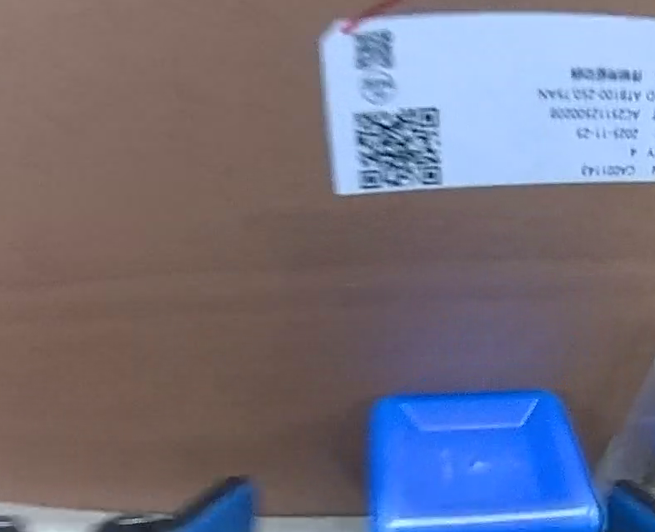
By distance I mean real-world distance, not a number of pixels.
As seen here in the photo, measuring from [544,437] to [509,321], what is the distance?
1.33 inches

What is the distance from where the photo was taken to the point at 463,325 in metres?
0.167

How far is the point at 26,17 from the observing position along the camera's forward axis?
0.136 m

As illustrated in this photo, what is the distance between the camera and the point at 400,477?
14.1cm

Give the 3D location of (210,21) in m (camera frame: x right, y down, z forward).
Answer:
(-0.028, -0.057, 0.136)

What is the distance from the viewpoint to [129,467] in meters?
0.198

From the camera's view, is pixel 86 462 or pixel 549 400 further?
pixel 86 462

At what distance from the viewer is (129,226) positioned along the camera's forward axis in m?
0.160

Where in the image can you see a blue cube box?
(480, 515)

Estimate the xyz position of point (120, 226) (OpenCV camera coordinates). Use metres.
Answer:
(-0.056, -0.012, 0.160)

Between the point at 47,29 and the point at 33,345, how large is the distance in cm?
9.4

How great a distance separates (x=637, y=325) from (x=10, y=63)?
18.8cm

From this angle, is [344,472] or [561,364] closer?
[561,364]

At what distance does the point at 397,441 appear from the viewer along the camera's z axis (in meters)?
0.153

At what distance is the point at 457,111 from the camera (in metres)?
0.141

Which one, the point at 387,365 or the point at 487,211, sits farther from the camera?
the point at 387,365

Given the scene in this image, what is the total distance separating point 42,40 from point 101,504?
157 millimetres

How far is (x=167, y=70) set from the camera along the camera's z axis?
141 millimetres
